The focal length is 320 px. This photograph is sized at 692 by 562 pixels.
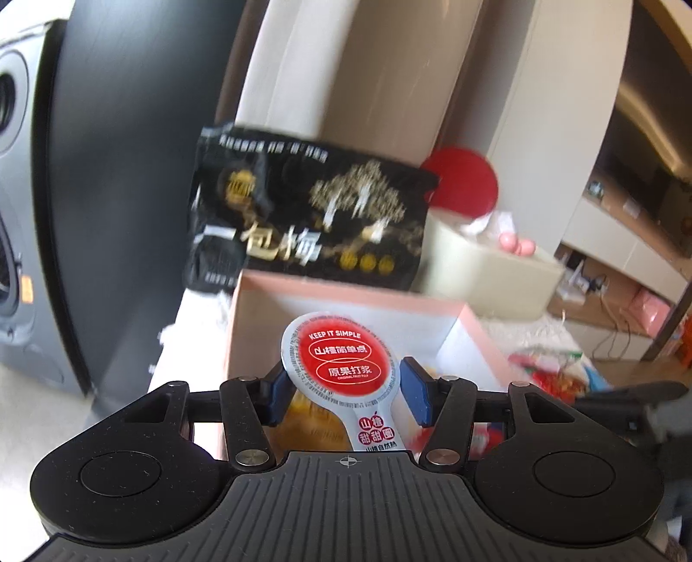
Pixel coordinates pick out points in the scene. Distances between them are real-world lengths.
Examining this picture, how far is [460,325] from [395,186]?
0.14m

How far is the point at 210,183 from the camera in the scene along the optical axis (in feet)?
0.85

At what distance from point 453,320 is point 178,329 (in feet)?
0.79

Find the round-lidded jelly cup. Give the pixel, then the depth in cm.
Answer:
(340,361), 13.7 cm

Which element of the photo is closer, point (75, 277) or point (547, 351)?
point (547, 351)

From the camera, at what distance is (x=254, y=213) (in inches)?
11.01

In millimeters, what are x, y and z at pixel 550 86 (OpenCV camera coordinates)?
(621, -606, 701)

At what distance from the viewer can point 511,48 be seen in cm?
69.7

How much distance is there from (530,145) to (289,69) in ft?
2.76

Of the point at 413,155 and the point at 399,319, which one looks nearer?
the point at 399,319

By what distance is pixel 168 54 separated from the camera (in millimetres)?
265

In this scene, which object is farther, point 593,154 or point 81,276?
point 593,154

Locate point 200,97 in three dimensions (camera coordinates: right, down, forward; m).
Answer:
(-0.168, -0.215, 0.297)

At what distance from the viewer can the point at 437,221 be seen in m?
0.38

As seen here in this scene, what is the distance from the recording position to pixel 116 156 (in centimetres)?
33.4

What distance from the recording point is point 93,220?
0.39 m

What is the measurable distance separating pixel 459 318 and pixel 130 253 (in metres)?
0.46

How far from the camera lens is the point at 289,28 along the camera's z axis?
0.26m
